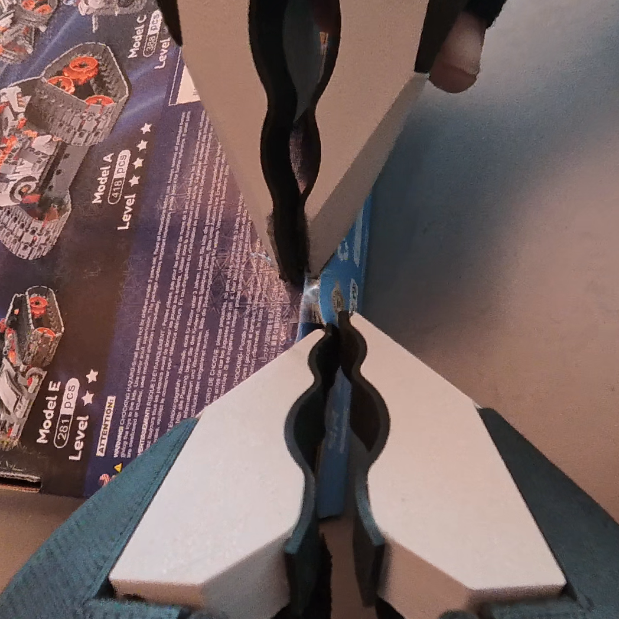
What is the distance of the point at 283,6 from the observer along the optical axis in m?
0.132

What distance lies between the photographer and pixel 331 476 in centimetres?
14.8

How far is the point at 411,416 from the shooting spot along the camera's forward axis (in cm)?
9.0

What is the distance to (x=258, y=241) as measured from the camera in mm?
163

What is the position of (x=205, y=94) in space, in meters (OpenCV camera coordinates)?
(-0.025, -0.052, 0.131)

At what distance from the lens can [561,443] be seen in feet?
0.511

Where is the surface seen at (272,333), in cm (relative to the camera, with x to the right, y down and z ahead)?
(-1.0, 0.9, 14.8)

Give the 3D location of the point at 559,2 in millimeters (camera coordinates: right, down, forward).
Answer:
(113, -132, 224)

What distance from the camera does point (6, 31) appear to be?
256 mm

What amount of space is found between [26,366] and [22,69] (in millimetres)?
145

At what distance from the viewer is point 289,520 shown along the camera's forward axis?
69 millimetres

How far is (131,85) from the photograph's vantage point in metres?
0.210

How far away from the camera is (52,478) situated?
155 mm
